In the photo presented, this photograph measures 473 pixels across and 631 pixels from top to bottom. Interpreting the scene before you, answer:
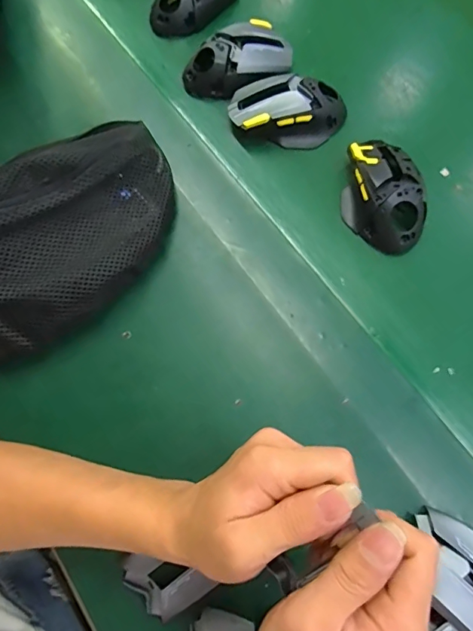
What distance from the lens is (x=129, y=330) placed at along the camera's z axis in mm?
391

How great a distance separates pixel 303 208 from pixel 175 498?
29.0 centimetres

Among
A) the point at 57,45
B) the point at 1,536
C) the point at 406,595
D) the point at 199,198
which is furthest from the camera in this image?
the point at 57,45

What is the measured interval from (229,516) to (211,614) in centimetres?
13.9

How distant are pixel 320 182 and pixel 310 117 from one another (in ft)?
0.212

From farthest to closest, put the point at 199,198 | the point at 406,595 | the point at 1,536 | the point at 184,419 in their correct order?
the point at 199,198 → the point at 184,419 → the point at 1,536 → the point at 406,595

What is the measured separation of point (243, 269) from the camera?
40.2 centimetres

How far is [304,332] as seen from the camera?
0.381m

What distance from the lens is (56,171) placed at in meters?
0.370

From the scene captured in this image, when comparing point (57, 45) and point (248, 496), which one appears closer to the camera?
point (248, 496)

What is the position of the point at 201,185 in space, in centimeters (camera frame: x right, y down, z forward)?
(-3.4, -12.7, 43.4)

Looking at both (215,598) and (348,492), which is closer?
(348,492)

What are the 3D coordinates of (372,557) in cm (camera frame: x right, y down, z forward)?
(6.3, 11.2, 20.5)

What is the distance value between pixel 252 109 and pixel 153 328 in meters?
0.239

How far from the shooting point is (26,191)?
360 millimetres

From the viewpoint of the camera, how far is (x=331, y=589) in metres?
0.203

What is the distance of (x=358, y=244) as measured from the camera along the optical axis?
42.0 cm

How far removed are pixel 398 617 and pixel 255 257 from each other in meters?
0.284

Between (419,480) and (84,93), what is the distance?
1.637 feet

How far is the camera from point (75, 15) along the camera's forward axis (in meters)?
0.504

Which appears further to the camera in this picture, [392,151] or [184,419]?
[392,151]

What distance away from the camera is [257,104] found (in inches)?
17.34

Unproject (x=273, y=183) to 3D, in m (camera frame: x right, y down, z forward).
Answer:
(0.037, -0.133, 0.446)
